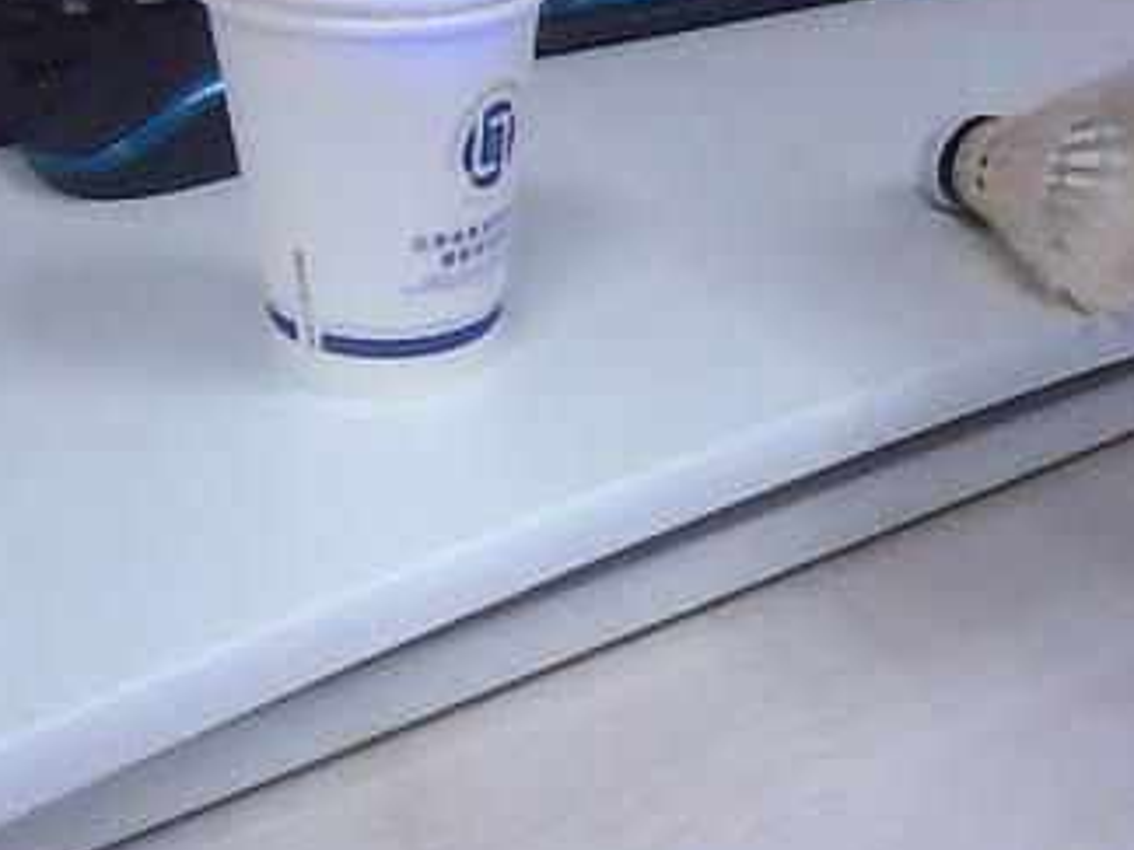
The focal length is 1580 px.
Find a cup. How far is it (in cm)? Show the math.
Position in the image: (383, 148)
Opposite edges: (236, 136), (523, 136)
Span in pixels = 523 - 236 = 287 px
True span ~ 6.0 cm
Depth = focal length * true span / span in pixels = 1580 * 6.0 / 287 = 33.0 cm
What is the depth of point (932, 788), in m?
0.323
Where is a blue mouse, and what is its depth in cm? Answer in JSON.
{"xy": [138, 120], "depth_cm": 43.7}
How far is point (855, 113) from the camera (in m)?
0.492
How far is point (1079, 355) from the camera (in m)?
0.392
